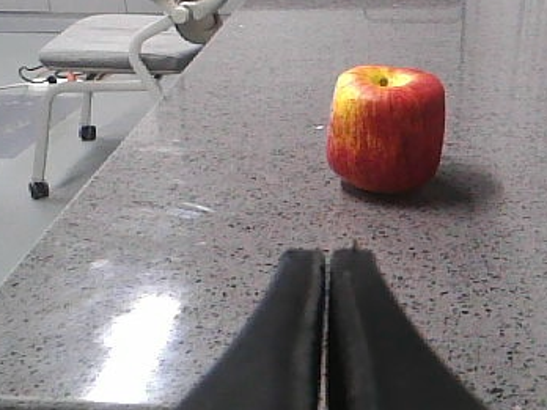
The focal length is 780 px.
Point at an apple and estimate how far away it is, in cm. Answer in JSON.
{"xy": [385, 129], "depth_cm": 42.1}
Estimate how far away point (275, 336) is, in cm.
9.3
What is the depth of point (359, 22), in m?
0.840
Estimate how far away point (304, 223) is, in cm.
41.5
